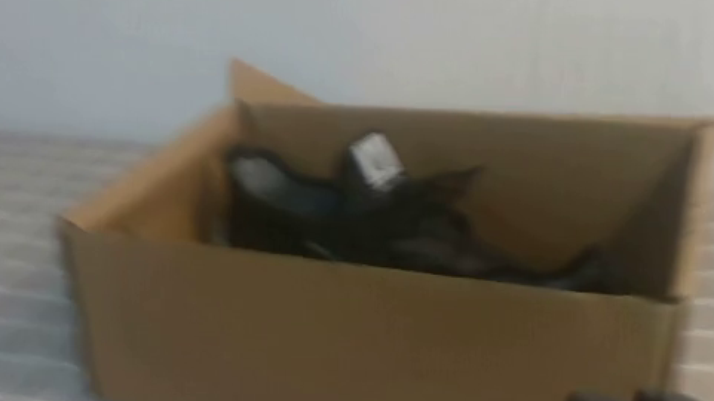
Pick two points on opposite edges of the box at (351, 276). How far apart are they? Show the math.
True span ≈ 31.2 cm
Edge pixels: (63, 244), (680, 314)
Apparent span = √((680 - 63)² + (314 - 244)²) = 621 px
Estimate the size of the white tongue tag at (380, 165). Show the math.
True span ≈ 3.7 cm
Edge pixels: (366, 137), (391, 187)
Apparent span = √((391 - 366)² + (187 - 137)²) = 56 px
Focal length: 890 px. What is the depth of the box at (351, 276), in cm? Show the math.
Distance = focal length × true span / apparent span = 890 × 31.2 / 621 = 44.7 cm
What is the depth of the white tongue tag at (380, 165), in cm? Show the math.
Distance = focal length × true span / apparent span = 890 × 3.7 / 56 = 58.8 cm
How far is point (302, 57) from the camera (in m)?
0.834
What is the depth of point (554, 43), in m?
0.736
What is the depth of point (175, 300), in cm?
48.4
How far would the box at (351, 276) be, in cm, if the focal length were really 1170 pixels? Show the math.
Distance = focal length × true span / apparent span = 1170 × 31.2 / 621 = 58.8 cm
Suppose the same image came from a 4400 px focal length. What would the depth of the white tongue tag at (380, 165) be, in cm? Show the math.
Distance = focal length × true span / apparent span = 4400 × 3.7 / 56 = 290.7 cm
